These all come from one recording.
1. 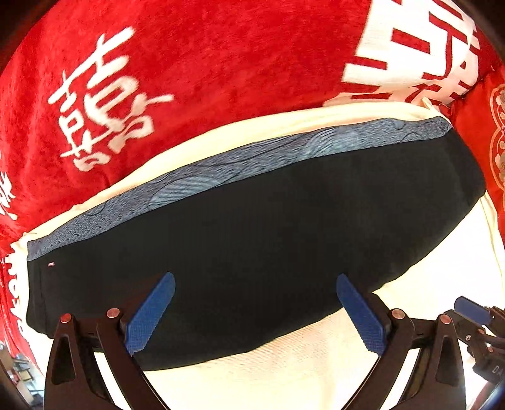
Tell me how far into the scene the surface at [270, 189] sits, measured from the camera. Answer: 8.8 inches
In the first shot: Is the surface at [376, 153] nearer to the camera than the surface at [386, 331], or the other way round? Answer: the surface at [386, 331]
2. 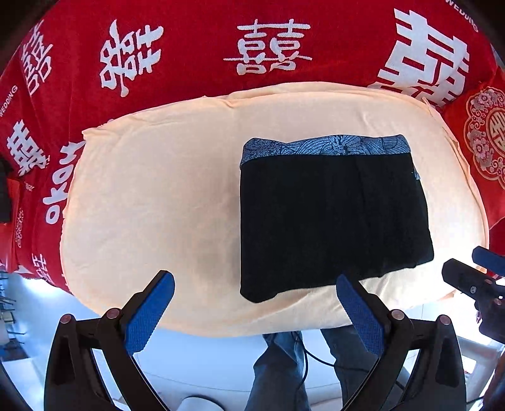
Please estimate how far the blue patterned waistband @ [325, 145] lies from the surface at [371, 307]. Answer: 9.0 inches
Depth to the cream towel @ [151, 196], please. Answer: 14.9 inches
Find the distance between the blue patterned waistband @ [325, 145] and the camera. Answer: 9.7 inches
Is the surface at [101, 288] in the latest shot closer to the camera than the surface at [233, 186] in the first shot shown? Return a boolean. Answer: false
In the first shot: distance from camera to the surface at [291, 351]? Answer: 7.3 inches
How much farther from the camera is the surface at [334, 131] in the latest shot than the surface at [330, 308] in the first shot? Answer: 6.9 inches
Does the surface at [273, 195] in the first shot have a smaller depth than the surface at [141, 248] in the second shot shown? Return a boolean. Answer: true
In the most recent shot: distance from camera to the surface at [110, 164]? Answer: 16.4 inches
